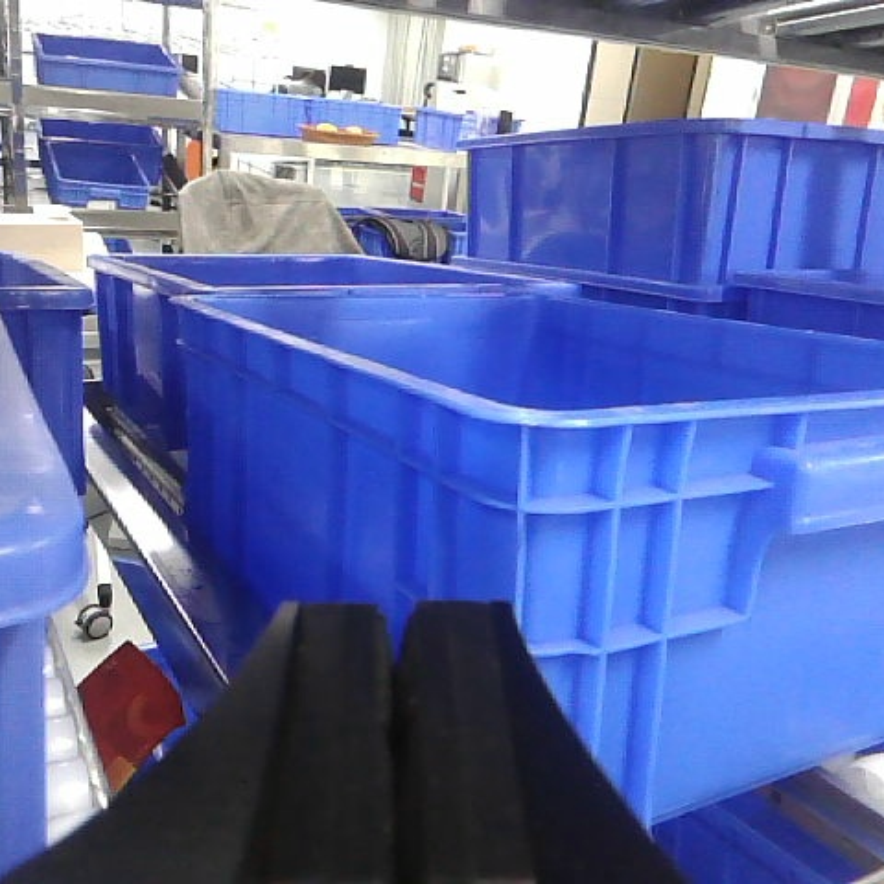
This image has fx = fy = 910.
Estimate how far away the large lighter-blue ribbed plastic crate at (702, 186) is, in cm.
81.1
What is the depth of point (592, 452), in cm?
29.5
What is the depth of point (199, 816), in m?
0.074
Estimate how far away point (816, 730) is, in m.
0.400
